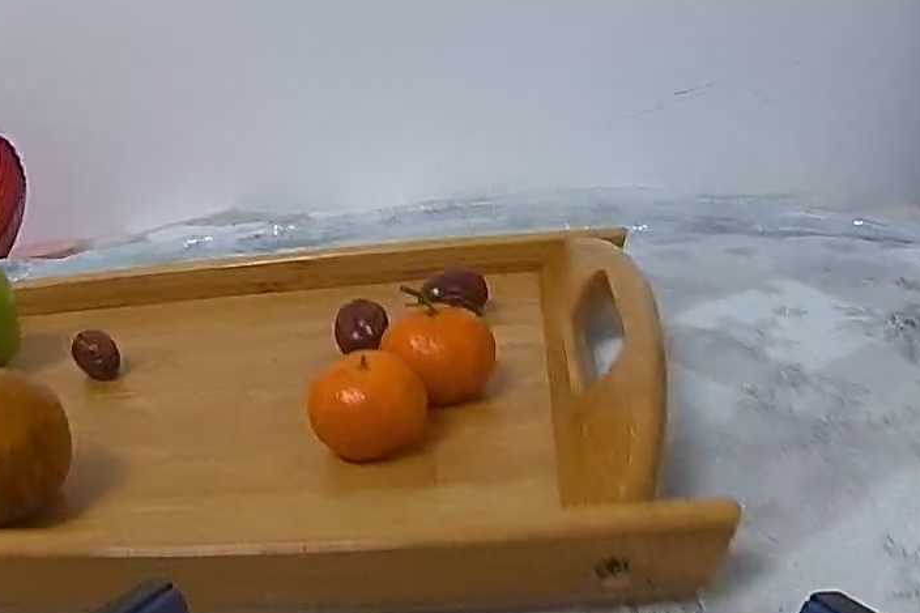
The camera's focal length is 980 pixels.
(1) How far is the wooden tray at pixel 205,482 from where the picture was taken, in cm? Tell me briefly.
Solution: Its depth is about 30.3 centimeters.
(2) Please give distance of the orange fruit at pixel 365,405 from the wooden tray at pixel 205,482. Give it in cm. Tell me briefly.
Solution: Around 5.9 centimeters.
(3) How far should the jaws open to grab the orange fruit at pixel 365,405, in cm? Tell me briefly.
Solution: Around 3.7 centimeters across.
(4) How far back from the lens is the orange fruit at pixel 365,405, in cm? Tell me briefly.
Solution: Looks like 29.8 centimeters.
